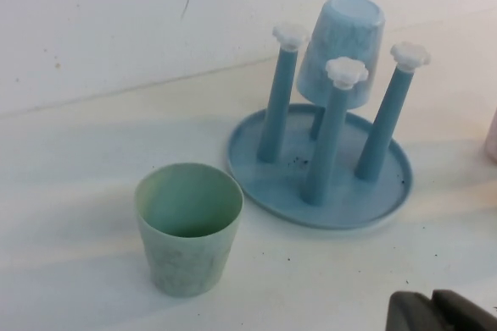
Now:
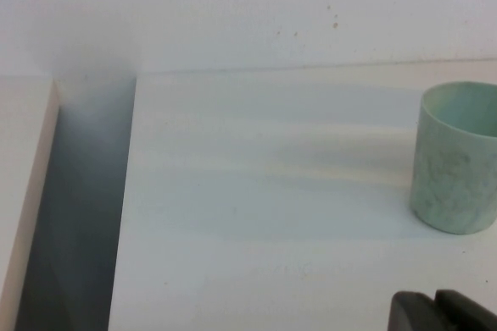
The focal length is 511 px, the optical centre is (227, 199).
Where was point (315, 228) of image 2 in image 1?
[65, 328]
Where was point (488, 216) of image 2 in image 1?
[212, 279]
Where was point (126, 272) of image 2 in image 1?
out of view
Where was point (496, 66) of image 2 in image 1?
[219, 82]
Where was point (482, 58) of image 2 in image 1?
[206, 74]
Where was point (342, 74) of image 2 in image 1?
[77, 114]
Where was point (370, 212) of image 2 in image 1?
[116, 292]
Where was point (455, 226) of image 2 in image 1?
[188, 293]
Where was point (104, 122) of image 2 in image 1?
out of view
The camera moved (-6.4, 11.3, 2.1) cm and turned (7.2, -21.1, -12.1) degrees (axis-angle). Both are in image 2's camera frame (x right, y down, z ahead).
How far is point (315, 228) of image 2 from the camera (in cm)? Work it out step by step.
In image 1: (65, 328)
Lens distortion: small
Corrected for the turn = (65, 328) rotated by (-7.2, 21.1, 12.1) degrees = (226, 373)
Parallax in y = 373 - 228 = 145 px
Pixels from centre = 373 - 199 = 174 px
Depth = (focal length * move down - pixels from centre * move ahead) / parallax = (511 * 11.3 - 174 * 2.1) / 145 = (5774.3 - 365.4) / 145 = 5408.9 / 145 = 37.3 cm
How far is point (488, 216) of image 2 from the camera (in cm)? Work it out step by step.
In image 1: (212, 279)
Lens distortion: small
Corrected for the turn = (212, 279) rotated by (-7.2, 21.1, 12.1) degrees = (383, 369)
Parallax in y = 369 - 216 = 153 px
Pixels from centre = 369 - 199 = 170 px
Depth = (focal length * move down - pixels from centre * move ahead) / parallax = (511 * 11.3 - 170 * 2.1) / 153 = (5774.3 - 357) / 153 = 5417.3 / 153 = 35.4 cm
